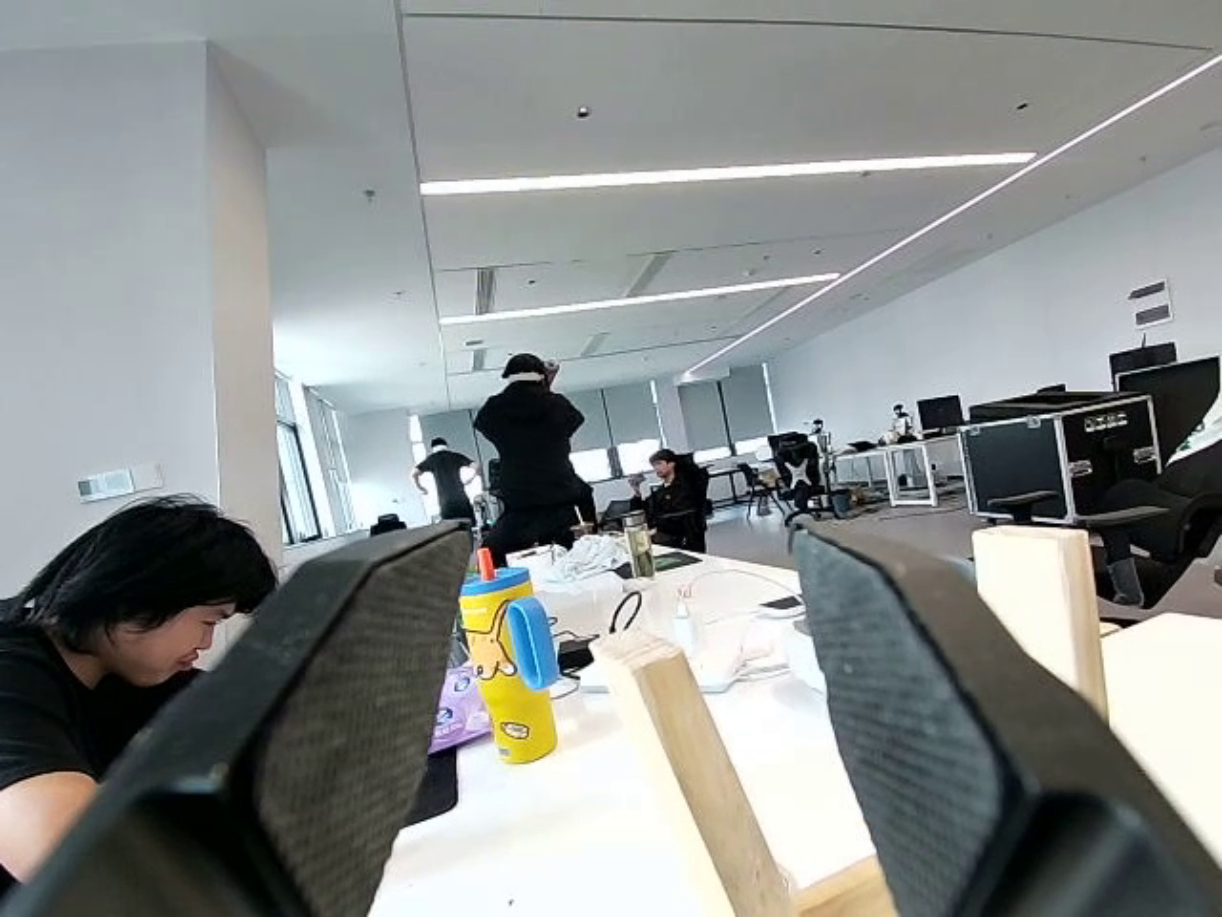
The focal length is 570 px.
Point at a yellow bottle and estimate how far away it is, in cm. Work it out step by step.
Location: (506, 625)
Endpoints: (494, 580), (539, 758)
Apparent span = √((539 − 494)² + (758 − 580)²) = 184 px
Physical span ≈ 20.4 cm
Distance = focal length × physical span ÷ apparent span = 570 × 20.4 ÷ 184 = 63.2 cm
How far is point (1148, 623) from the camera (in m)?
0.649
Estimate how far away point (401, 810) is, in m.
0.075
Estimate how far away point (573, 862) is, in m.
0.449
